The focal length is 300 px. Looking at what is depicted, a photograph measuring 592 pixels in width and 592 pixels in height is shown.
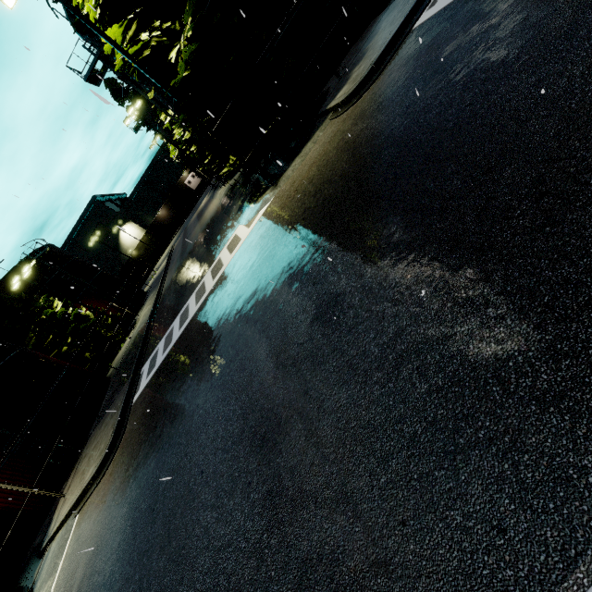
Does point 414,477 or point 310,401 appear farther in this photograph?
point 310,401

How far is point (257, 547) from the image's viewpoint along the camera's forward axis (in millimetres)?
3660

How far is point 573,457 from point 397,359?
1.66 m

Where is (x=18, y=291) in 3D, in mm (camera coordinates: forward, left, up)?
(29672, 27864, 417)

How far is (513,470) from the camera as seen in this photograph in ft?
7.13

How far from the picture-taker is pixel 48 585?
30.2 feet

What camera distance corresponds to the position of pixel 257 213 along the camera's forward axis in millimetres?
13086

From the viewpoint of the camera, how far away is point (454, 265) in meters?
3.50

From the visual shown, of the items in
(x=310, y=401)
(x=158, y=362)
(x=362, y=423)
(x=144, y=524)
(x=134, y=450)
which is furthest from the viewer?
(x=158, y=362)

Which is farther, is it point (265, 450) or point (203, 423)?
point (203, 423)

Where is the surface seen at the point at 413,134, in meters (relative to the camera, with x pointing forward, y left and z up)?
(5.82, -2.32, 3.17)

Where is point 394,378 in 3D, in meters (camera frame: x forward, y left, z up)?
(3.35, -1.12, -0.94)

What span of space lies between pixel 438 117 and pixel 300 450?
20.0 feet

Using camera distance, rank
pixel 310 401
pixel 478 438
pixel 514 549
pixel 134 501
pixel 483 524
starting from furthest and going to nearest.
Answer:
pixel 134 501 → pixel 310 401 → pixel 478 438 → pixel 483 524 → pixel 514 549

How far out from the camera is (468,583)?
206 cm

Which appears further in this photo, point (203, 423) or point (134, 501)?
point (134, 501)

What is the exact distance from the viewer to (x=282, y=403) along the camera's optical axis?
4730 mm

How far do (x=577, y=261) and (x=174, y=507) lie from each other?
724 cm

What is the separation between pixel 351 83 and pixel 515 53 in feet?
23.6

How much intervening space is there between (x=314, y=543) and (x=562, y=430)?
2.56 meters

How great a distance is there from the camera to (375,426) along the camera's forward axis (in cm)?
324

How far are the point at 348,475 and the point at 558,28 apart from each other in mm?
6579

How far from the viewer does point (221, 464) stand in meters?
5.21
